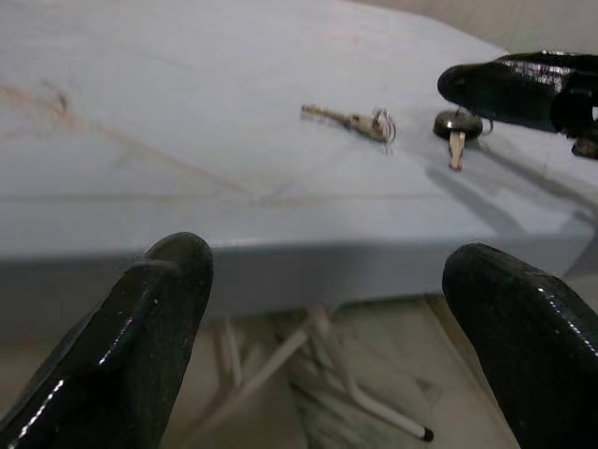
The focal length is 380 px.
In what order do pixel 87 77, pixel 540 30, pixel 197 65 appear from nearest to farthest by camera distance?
pixel 87 77 → pixel 197 65 → pixel 540 30

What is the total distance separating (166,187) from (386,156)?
0.435 feet

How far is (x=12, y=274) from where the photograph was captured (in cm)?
12.2

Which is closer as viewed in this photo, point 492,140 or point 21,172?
point 21,172

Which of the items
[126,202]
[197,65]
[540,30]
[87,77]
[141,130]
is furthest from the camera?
[540,30]

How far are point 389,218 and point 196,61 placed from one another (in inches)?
8.77

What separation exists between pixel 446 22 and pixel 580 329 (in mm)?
1181

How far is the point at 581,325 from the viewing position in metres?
0.062

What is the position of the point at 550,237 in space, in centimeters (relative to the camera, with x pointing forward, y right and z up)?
(20.2, 13.5, -0.7)

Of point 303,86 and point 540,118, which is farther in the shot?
point 303,86

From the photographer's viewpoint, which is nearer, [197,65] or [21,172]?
[21,172]

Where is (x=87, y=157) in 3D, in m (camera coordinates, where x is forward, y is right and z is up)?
(0.173, -0.100, 0.031)

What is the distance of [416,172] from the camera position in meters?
0.225

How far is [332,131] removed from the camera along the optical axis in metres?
0.247

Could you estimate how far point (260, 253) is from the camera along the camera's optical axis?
0.149 m

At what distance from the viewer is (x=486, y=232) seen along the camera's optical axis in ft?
0.622

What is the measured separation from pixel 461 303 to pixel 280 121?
0.598 ft

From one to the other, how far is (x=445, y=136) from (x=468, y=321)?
214 millimetres

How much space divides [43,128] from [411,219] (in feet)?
0.618

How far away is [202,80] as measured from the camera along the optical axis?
0.274 metres

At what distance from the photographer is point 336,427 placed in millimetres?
823

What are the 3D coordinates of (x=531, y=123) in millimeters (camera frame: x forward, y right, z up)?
(241, 148, 65)

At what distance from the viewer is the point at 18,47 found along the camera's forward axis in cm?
25.9
